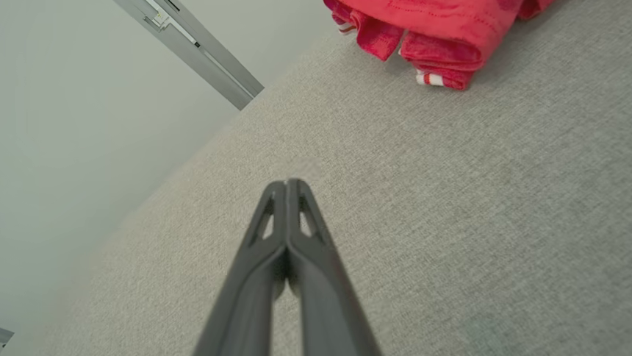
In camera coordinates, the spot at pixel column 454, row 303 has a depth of 16.8 centimeters.
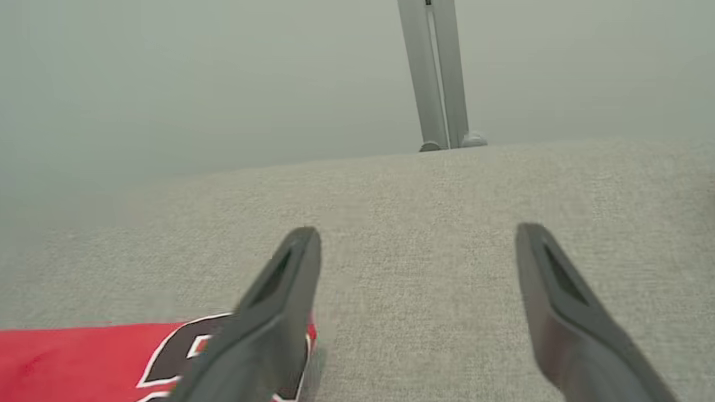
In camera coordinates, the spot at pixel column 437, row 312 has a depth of 27.6 centimeters.
